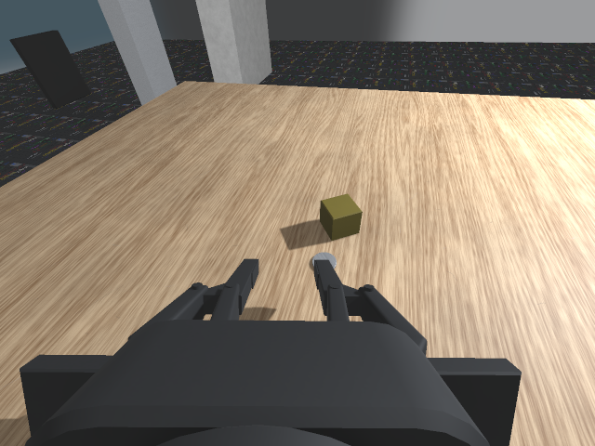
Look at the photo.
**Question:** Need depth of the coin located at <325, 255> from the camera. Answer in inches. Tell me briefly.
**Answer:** The distance from the camera to the coin located at <325, 255> is 8.3 inches.

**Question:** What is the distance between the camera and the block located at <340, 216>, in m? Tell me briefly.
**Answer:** The block located at <340, 216> appears at a camera distance of 0.210 metres.

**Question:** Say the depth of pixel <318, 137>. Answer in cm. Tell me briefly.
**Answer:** The depth of pixel <318, 137> is 35.9 centimetres.

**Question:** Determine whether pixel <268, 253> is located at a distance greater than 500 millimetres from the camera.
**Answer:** No.

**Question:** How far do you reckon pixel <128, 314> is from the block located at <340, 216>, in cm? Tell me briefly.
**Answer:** The straight-line distance between pixel <128, 314> and the block located at <340, 216> is 16.2 centimetres.

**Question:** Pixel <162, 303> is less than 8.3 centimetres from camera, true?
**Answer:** No.

